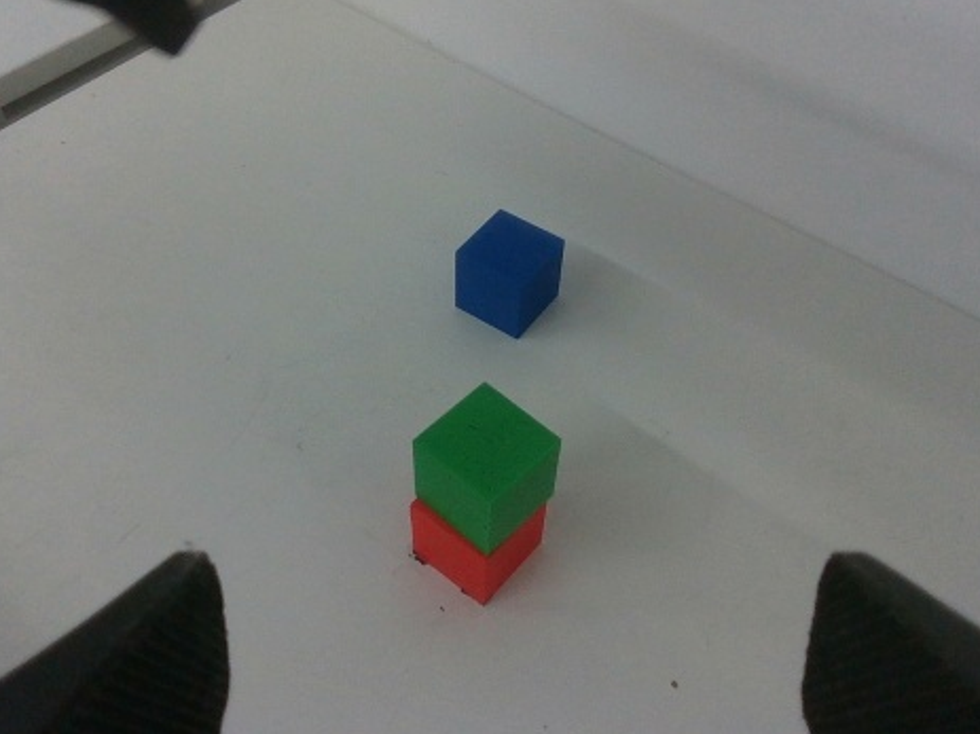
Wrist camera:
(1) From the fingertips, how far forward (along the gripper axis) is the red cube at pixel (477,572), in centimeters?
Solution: 31
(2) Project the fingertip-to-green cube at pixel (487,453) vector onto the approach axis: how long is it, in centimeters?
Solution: 29
